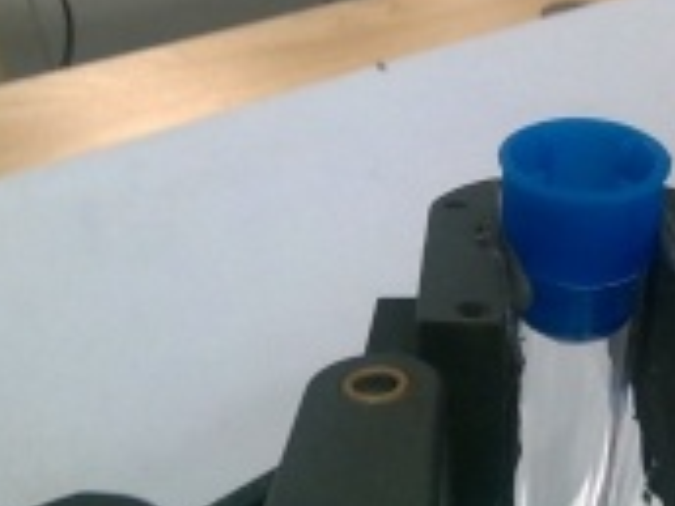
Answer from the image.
Quick one: depth of the spot at pixel (280, 72)?
Around 0.441 meters.
Quick one: depth of the spot at pixel (166, 170)?
Around 0.347 meters.
Quick one: depth of the spot at pixel (414, 484)?
Around 0.061 meters.
Quick one: depth of the spot at pixel (311, 92)?
Around 0.387 meters.
Quick one: depth of the spot at pixel (382, 84)?
Around 0.392 meters.
Quick one: depth of the spot at pixel (264, 56)?
Around 0.453 meters.
Checking: how far is the spot at pixel (633, 103) from my camera right now?
Around 0.376 meters.
How far is the spot at pixel (166, 170) from the spot at pixel (382, 84)?
Around 0.107 meters.
